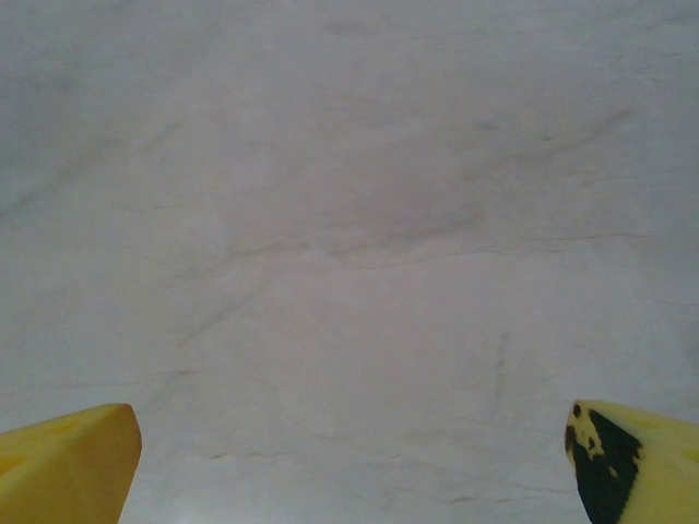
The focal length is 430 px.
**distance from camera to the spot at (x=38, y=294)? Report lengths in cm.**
31.2 centimeters.

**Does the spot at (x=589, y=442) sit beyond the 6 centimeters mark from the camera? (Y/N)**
Y.

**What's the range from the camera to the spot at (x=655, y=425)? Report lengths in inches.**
3.0 inches.

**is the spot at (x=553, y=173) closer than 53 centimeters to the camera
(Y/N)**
Y.

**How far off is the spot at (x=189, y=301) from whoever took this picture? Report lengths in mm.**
277 millimeters.

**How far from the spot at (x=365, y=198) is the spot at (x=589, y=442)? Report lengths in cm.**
19.3 centimeters.

